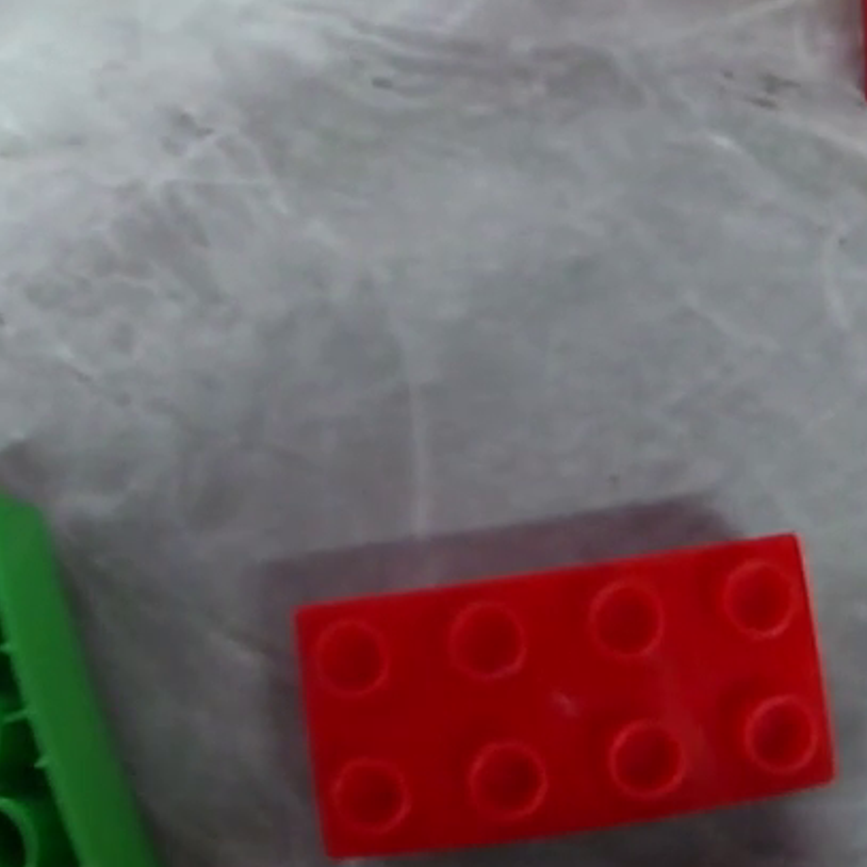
### i wonder if the red lego near (608,695) is wider than 5 centimetres
nope

### How long do you think the red lego near (608,695) is?
approx. 6.2 centimetres

